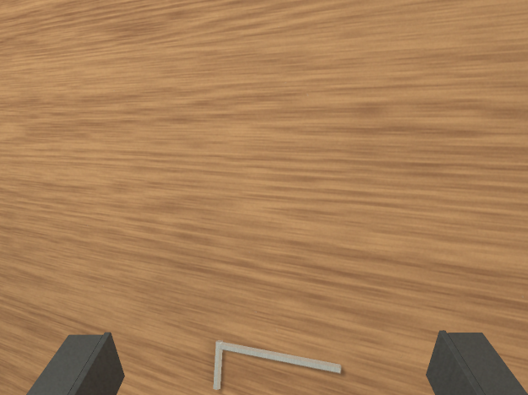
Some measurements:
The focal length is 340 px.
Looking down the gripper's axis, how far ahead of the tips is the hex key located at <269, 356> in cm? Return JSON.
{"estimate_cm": 7.5}
